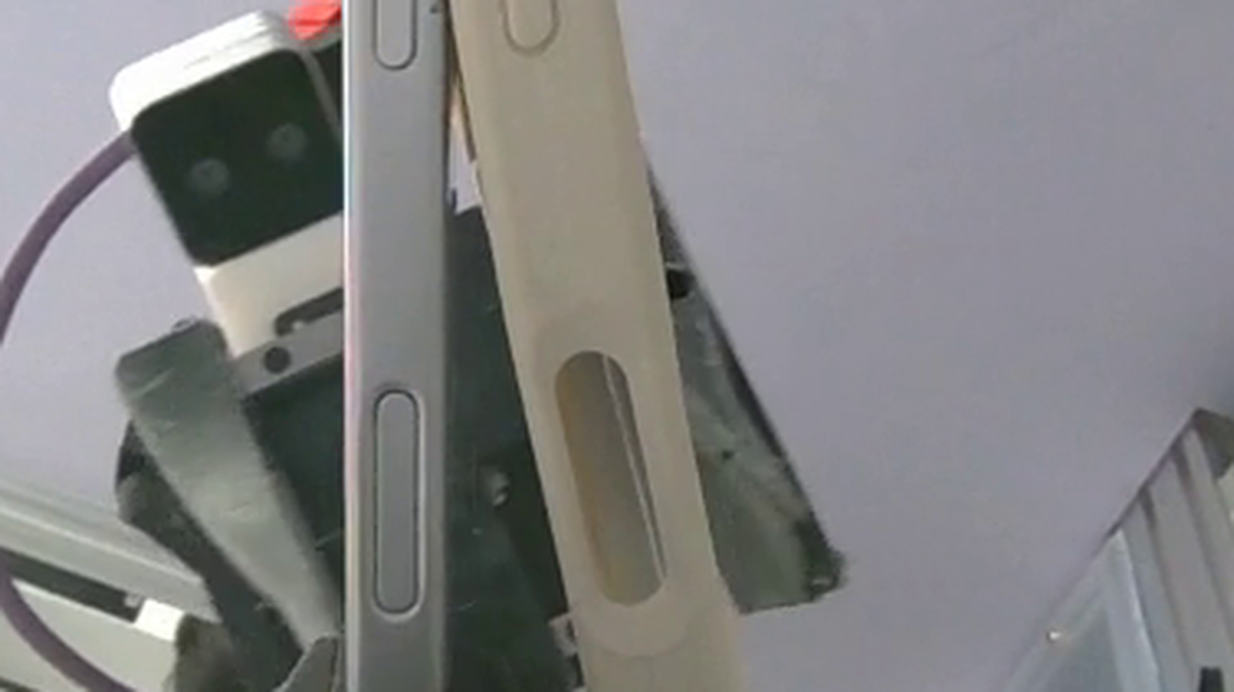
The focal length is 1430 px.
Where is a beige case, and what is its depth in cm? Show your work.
Pixel: (562, 303)
Edges: (510, 336), (668, 307)
Apparent span = √((668 − 510)² + (336 − 307)²) = 161 px
Actual span ≈ 1.2 cm
Depth = focal length × actual span ÷ apparent span = 1430 × 1.2 ÷ 161 = 10.7 cm
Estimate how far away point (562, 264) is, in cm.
10.1
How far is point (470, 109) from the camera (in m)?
0.10
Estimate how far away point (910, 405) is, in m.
0.71
